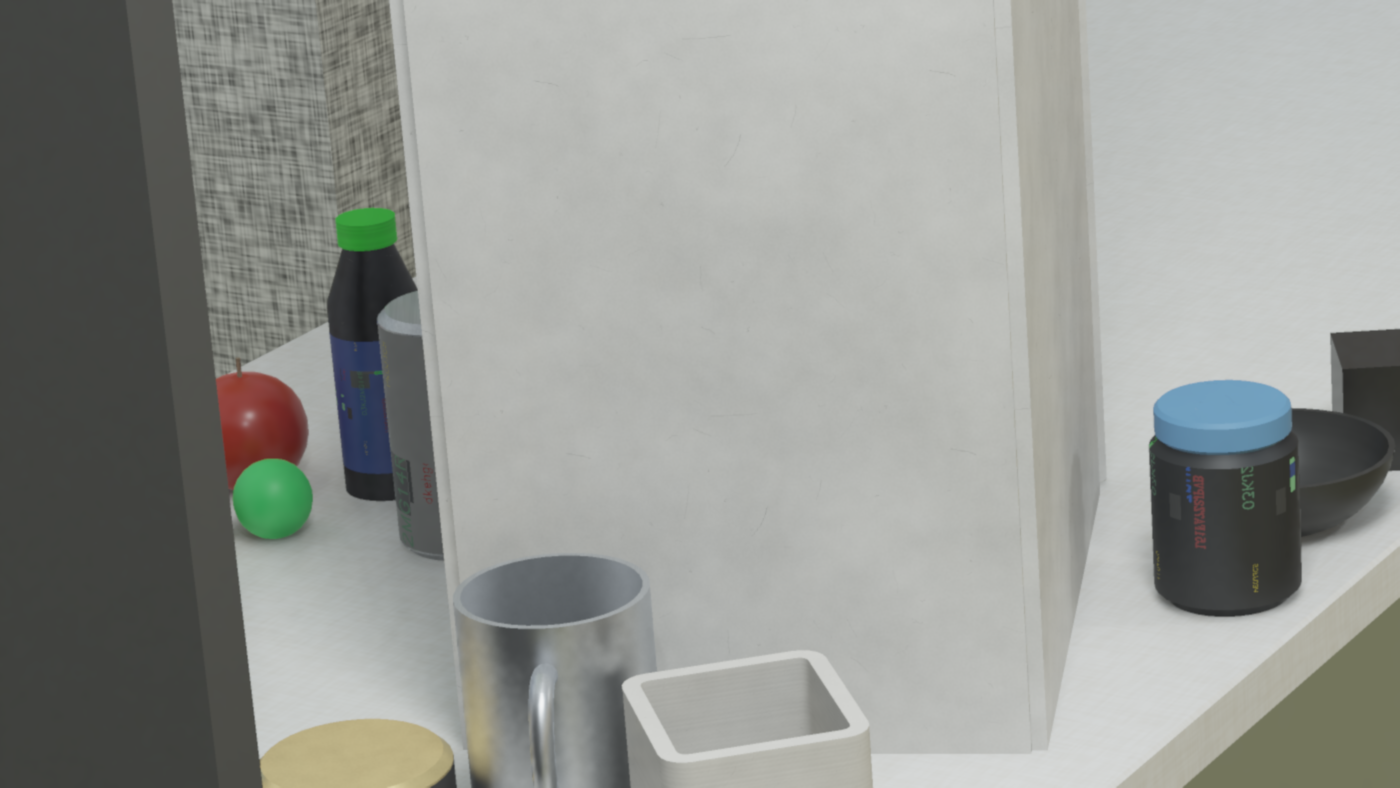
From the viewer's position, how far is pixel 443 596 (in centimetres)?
212.0

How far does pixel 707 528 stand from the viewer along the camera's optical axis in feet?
6.200

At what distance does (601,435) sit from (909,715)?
0.180 meters

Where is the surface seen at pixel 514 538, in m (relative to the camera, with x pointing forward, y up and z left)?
(1.906, -0.062, 0.080)

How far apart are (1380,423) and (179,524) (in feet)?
3.298

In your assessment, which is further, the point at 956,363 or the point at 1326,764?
the point at 1326,764

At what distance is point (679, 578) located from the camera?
190.0 cm

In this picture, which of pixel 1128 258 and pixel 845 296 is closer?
pixel 845 296

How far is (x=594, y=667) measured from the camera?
5.916ft

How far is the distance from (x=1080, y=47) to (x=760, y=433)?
1.128 feet

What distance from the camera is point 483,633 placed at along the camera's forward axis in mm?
1805

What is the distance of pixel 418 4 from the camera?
1.829 meters

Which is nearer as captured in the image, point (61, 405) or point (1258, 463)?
point (61, 405)

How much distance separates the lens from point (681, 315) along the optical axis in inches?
73.16

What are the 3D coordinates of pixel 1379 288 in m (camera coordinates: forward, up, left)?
(2.447, 0.058, -0.375)

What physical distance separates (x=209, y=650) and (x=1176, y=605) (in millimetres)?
811

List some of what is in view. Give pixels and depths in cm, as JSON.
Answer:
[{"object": "ball", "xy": [272, 498], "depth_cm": 218.4}]

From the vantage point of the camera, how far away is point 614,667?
5.933 feet
